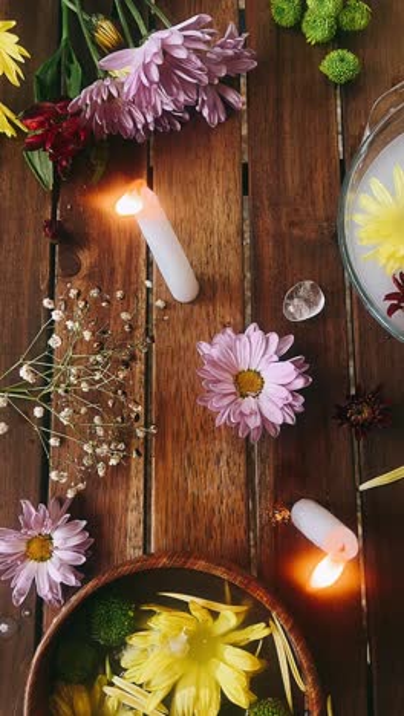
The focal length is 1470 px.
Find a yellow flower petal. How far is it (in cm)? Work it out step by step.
Pixel: (207, 603)
Edge pixels: (159, 592), (247, 611)
Size in pixels = √((247 - 159)² + (611 - 592)²) = 90 px
Physical size ≈ 5.2 cm
Distance from the camera = focal length · physical size / size in pixels = 1470 · 5.2 / 90 = 84.9 cm
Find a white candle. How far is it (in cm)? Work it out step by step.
Pixel: (161, 240)
Edge pixels: (133, 185), (192, 300)
Size in pixels = √((192 - 133)² + (300 - 185)²) = 129 px
Physical size ≈ 7.7 cm
Distance from the camera = focal length · physical size / size in pixels = 1470 · 7.7 / 129 = 87.7 cm
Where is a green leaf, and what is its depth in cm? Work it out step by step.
Pixel: (58, 75)
Edge pixels: (43, 101), (72, 48)
Size in pixels = √((72 - 43)² + (101 - 48)²) = 60 px
Physical size ≈ 3.9 cm
Distance from the camera = focal length · physical size / size in pixels = 1470 · 3.9 / 60 = 95.5 cm
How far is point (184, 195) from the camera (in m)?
0.943
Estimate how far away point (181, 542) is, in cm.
90.5
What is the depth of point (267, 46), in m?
0.958
